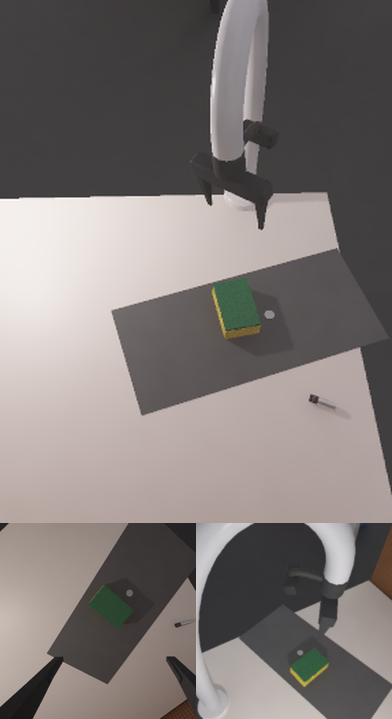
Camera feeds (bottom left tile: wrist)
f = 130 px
> Along the viewing direction, how far away is point (87,547) (millimeters)?
374 millimeters
> Say the depth of the battery located at (182,623). Give it in millimeters.
409 millimeters
> Which one is more distant from the lens: the sponge located at (110,606) or point (7,657)?
point (7,657)
> Distance, the coin located at (129,592) to the sponge located at (110,606) (millimeters)?
80 millimeters
> Work out how far point (36,641) is from the camera's viewpoint. Give it in millimeters.
445 millimeters
> Does the camera see point (4,699) at a greater distance than the coin located at (129,592)?
yep
> Which lies at a shorter distance from the camera: point (97,687) or point (191,596)?
point (191,596)
